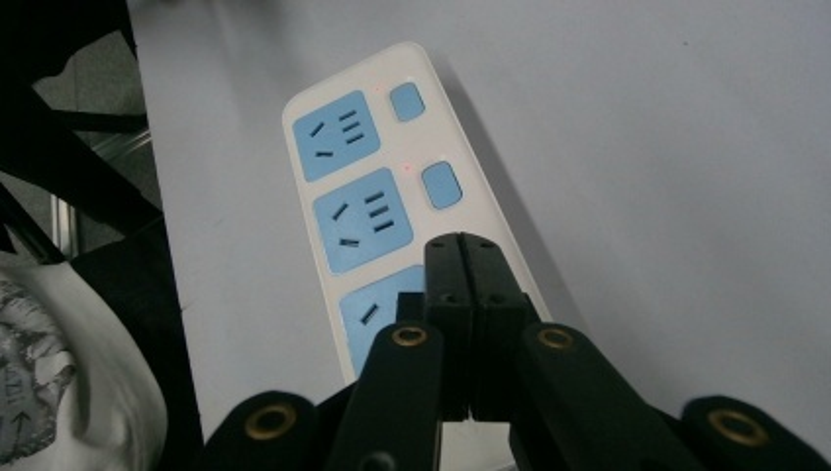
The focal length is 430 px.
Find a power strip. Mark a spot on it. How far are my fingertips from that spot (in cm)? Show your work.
Where the fingertips would meet: pixel (448, 260), depth ≈ 11.2 cm
Power strip: pixel (392, 187), depth ≈ 16.1 cm
Forward = object depth − fingertip depth = 16.1 − 11.2 = 4.9 cm
Right of the fingertips ≈ -1.7 cm
Down from the fingertips ≈ -2.4 cm
Total distance = √(forward² + right² + down²) = √(4.9² + (-1.7)² + (-2.4)²) = 5.7 cm
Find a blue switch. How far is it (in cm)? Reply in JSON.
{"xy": [439, 181], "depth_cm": 15.6}
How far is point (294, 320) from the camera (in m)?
0.188
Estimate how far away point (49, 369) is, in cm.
27.5
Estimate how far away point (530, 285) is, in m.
0.122
